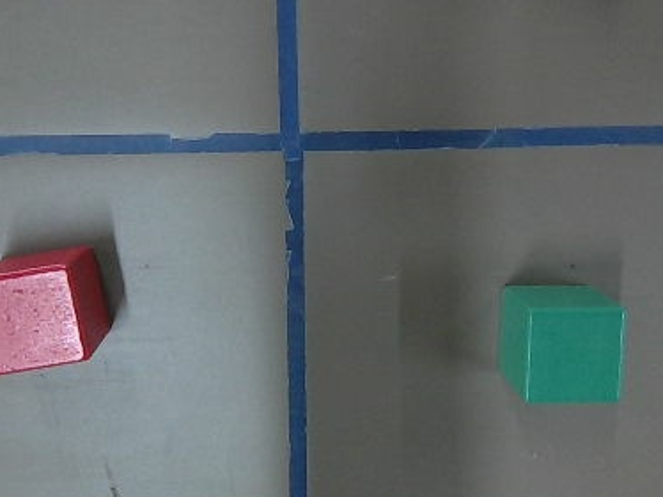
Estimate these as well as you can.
### What's the distance to the surface at x=413, y=149 from the camera position? No need to be exact.
43 centimeters

### From where this photo was taken, how far away is the surface at x=429, y=354? No need to be exact.
46 centimeters

### Estimate the distance from the camera to the surface at x=101, y=47. No need to be exact.
41 centimeters

### Could you estimate how far the surface at x=529, y=7 is from the camera? No need to be exact.
43 centimeters

### For this image, determine the depth of the surface at x=318, y=126. No need to be exact.
43 centimeters

